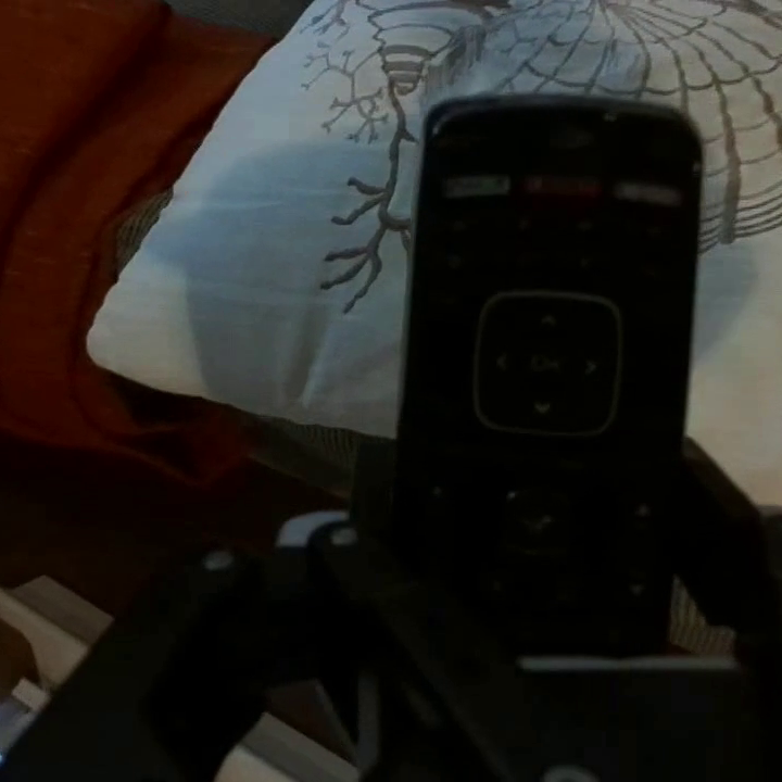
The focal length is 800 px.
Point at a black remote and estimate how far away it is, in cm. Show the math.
Pixel: (556, 210)
Edges: (526, 637), (565, 97)
Size in the image = √((565 - 526)² + (637 - 97)²) = 541 px
Real size ≈ 10.0 cm
Distance from the camera = focal length × real size / size in the image = 800 × 10.0 / 541 = 14.8 cm
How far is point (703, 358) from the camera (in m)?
0.301
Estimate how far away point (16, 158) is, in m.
0.537
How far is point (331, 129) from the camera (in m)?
0.365
